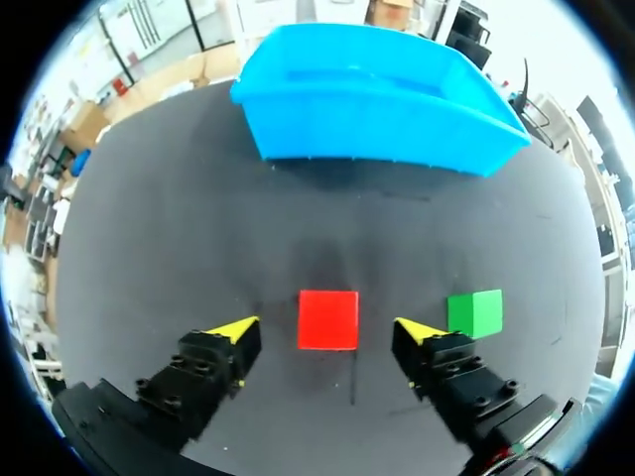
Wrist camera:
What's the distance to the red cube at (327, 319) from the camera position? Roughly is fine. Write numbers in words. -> ninety-seven millimetres
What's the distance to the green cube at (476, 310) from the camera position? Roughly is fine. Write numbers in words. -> ninety-nine millimetres
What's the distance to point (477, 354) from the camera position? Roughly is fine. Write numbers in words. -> one hundred sixteen millimetres
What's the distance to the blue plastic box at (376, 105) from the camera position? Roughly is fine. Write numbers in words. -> one hundred two millimetres
